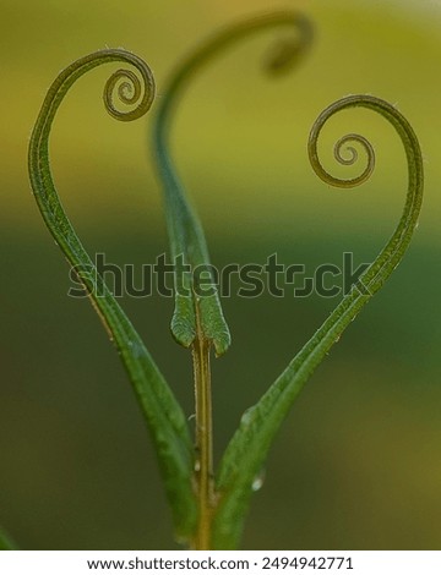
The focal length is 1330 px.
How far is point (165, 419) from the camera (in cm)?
16.0
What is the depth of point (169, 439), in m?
0.159
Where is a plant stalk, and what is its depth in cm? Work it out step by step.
Pixel: (203, 437)
Edge pixels: (196, 305), (206, 549)
Span in pixels = √((206 − 196)² + (549 − 305)²) = 244 px
Physical span ≈ 3.0 cm
Depth = focal length × physical span ÷ span in pixels = 1330 × 3.0 ÷ 244 = 16.4 cm
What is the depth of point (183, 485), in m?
0.158
